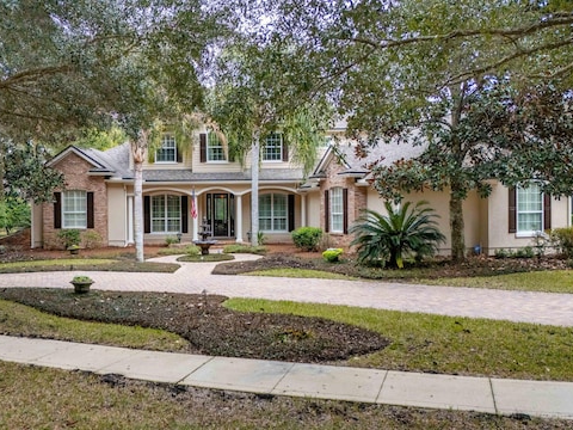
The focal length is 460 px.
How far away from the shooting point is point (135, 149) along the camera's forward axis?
1643cm

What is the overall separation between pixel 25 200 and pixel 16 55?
42.0ft

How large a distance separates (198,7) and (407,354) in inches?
220

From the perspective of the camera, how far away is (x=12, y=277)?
12.9 metres

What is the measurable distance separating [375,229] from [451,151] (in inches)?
122

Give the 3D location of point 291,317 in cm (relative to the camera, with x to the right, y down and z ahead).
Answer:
(8, 171, 774)

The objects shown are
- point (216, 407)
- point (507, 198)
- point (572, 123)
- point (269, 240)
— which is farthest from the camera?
point (269, 240)

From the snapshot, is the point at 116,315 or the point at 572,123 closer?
the point at 116,315

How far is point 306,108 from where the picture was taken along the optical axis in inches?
292

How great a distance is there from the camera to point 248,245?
20852 mm

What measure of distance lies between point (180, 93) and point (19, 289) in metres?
6.30

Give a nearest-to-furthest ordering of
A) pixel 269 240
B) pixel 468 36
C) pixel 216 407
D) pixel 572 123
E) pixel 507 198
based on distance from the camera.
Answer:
pixel 216 407
pixel 468 36
pixel 572 123
pixel 507 198
pixel 269 240

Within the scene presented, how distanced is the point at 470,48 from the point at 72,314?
7.86 meters

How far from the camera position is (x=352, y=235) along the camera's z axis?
58.8 ft

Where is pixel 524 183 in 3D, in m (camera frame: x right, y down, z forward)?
(6.28, -0.84, 12.71)

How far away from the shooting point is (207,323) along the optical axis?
725 cm

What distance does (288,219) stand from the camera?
78.0 ft

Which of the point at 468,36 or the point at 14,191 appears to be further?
the point at 14,191

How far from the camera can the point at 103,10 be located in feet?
22.3

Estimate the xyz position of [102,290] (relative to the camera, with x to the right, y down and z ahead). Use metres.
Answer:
(-4.27, 1.76, 10.42)

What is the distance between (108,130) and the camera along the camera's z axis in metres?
9.02

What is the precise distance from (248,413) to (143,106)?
6.11 meters

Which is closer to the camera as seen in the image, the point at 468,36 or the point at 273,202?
the point at 468,36
